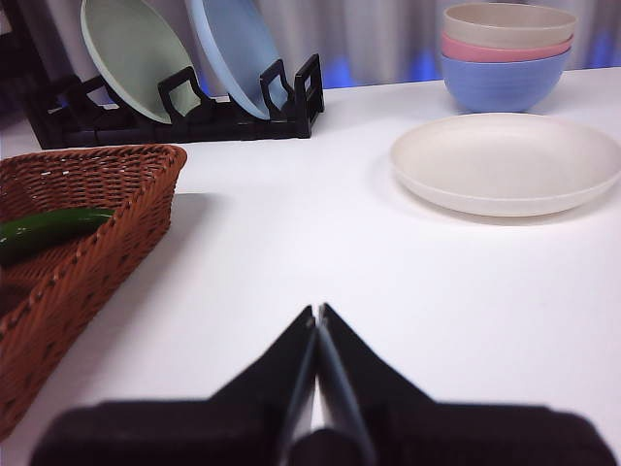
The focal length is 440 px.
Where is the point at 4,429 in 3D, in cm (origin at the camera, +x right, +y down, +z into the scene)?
(-16.7, 10.6, 23.1)

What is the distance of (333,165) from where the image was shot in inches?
19.53

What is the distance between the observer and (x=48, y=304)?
24.0 cm

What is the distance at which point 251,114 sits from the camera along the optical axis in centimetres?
57.1

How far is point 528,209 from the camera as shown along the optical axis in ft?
1.10

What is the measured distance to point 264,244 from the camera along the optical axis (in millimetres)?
372

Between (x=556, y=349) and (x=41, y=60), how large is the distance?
967mm

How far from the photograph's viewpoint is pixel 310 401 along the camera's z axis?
0.370ft

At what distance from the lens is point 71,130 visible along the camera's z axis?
25.30 inches

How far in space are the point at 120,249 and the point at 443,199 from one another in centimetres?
25.2

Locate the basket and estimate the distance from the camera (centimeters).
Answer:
(126, 227), 30.8 centimeters

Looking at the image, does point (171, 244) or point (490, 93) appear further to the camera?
point (490, 93)

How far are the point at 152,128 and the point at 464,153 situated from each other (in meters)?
0.41

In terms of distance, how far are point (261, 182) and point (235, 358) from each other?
249 mm

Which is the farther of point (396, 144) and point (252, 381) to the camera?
point (396, 144)

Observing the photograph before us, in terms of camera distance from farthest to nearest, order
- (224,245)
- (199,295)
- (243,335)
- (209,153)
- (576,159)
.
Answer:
(209,153) > (576,159) > (224,245) > (199,295) > (243,335)

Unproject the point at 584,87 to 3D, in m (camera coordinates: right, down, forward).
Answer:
(0.376, -0.203, 0.620)

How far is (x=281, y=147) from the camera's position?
0.56 m
